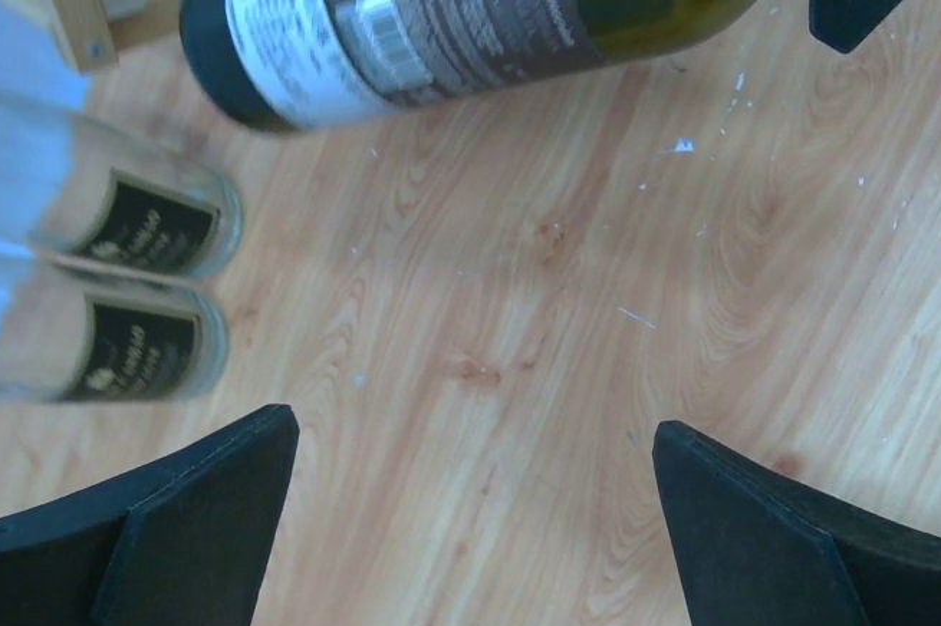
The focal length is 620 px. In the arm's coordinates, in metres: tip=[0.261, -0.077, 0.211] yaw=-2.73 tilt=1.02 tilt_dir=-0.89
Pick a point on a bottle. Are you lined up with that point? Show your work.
Bottle: at (431, 40)
Going straight down, the gripper lands at: (629, 419)
Gap right in the picture ≈ -0.022 m
Gap up in the picture ≈ 0.113 m
Picture right, in the arm's axes = (cos(yaw), sin(yaw)) = (cos(-2.73), sin(-2.73)) = (-0.916, -0.400)
Picture up, in the arm's axes = (-sin(yaw), cos(yaw)) = (0.400, -0.916)
Move = gap right × picture right + gap up × picture up = -0.022 × (-0.916, -0.400) + 0.113 × (0.400, -0.916) = (0.065, -0.095) m
Target = tip + move = (0.261, -0.077) + (0.065, -0.095) = (0.326, -0.172) m
Distance to move = √(0.065² + (-0.095)²) = 0.115 m
Lined up (within 0.02 m)? 0.115 ≥ 0.02, so no
